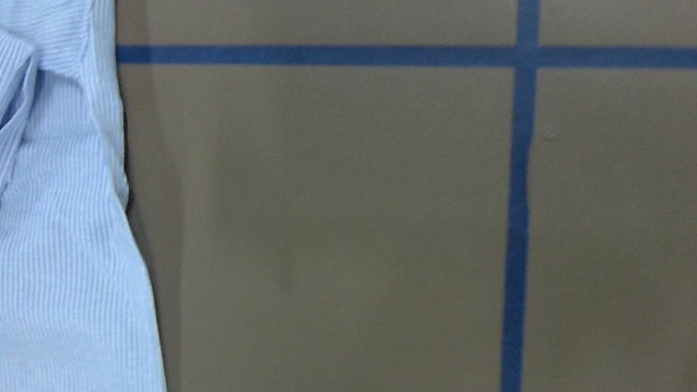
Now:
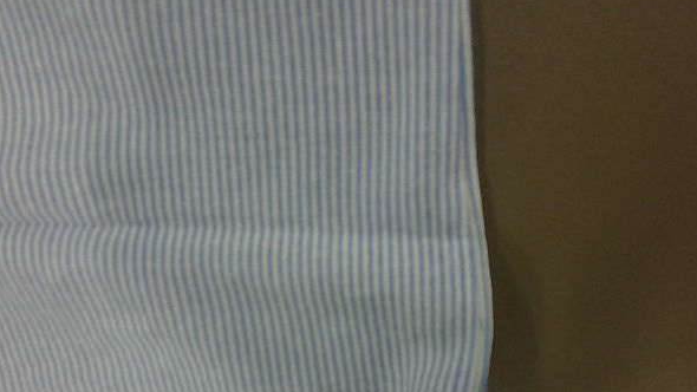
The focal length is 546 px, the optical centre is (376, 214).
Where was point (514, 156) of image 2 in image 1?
out of view
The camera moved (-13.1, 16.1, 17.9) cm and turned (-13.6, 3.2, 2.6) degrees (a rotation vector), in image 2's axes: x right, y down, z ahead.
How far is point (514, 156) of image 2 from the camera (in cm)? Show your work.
Match in image 1: out of view, so can't triangulate
Depth by eye ≈ 13.5 cm
